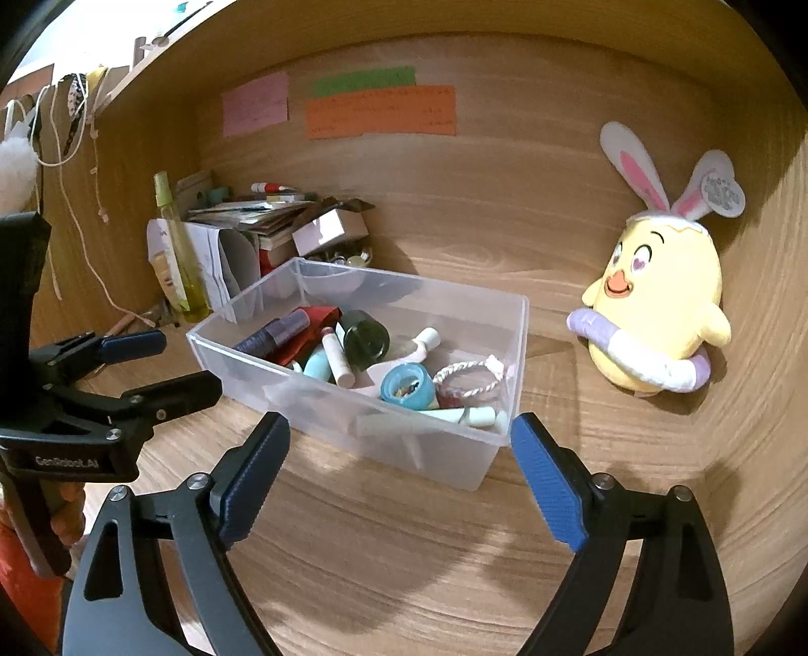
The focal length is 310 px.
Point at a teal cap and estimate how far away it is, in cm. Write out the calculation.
Pixel: (407, 386)
Endpoints: (380, 386), (434, 386)
Apparent span = 434 − 380 = 54 px
True span ≈ 4.2 cm
Distance = focal length × true span ÷ apparent span = 310 × 4.2 ÷ 54 = 24.1 cm
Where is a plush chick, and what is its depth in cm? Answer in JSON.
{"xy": [657, 313], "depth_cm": 18.8}
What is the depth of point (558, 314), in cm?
37.7
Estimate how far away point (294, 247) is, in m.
0.391
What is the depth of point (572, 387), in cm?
27.0
